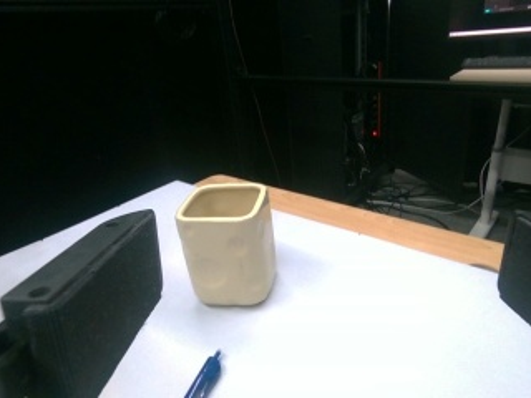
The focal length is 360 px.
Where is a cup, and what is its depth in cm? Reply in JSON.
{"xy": [228, 244], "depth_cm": 33.4}
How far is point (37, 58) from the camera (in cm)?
101.7
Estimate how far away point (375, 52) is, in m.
1.970
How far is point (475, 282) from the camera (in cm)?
38.3
